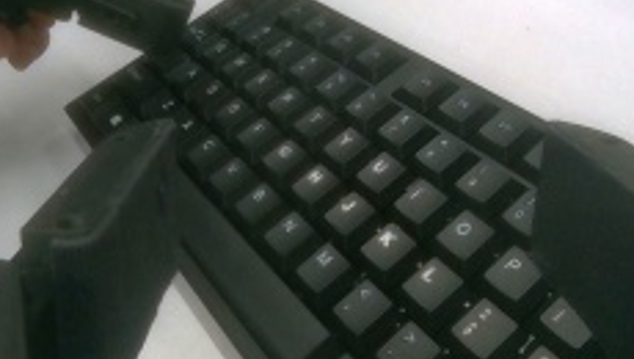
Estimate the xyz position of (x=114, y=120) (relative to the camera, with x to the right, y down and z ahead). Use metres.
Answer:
(-0.092, -0.027, 0.269)

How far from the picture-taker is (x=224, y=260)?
0.675ft

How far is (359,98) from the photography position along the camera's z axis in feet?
0.769

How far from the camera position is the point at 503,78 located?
0.840 feet

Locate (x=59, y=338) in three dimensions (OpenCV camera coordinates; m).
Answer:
(-0.029, 0.018, 0.069)

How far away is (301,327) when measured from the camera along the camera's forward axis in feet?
0.598

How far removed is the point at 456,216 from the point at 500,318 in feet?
0.121

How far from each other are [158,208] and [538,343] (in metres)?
0.118

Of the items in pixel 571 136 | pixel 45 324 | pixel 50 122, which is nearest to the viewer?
pixel 45 324

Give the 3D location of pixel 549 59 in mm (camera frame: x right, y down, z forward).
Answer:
(100, -52, 257)

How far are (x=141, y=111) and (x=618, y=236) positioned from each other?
0.224m

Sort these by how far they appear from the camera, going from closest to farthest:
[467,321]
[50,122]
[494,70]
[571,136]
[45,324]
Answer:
[45,324] < [571,136] < [467,321] < [494,70] < [50,122]

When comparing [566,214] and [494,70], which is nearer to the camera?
[566,214]

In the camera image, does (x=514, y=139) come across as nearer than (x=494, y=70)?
Yes

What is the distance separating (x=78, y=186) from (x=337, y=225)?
5.07 inches

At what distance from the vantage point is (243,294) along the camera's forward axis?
195mm

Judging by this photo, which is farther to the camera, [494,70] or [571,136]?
[494,70]

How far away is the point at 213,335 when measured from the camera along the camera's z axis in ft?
0.686

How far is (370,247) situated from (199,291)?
60 mm

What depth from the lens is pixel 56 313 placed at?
68 millimetres

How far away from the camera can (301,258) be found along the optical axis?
0.656ft

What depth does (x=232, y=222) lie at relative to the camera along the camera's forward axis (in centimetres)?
22.0
